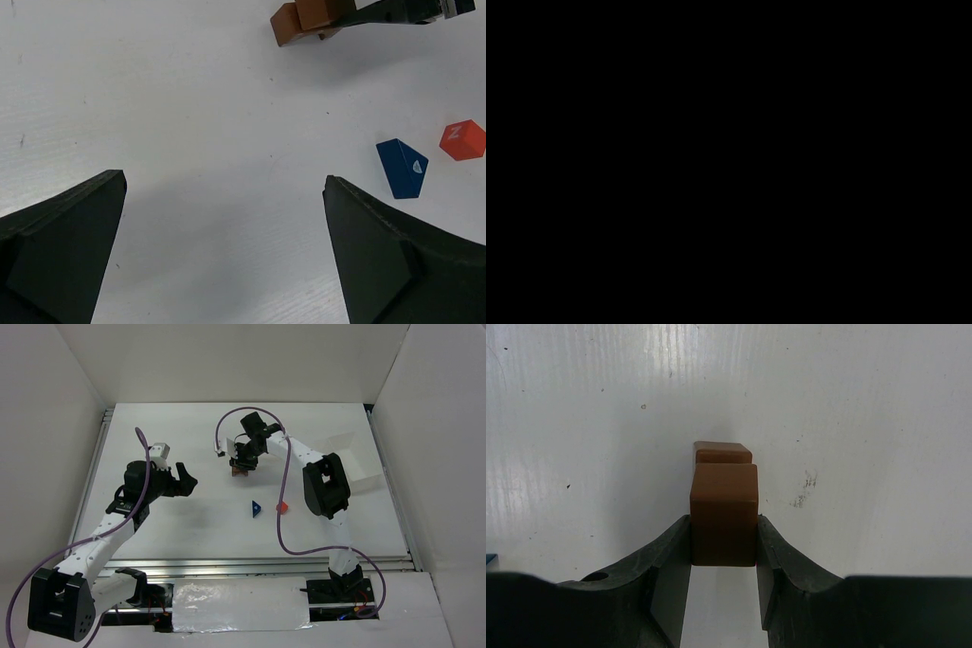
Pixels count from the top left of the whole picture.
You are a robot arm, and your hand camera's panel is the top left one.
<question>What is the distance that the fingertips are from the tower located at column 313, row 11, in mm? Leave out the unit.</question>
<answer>213</answer>
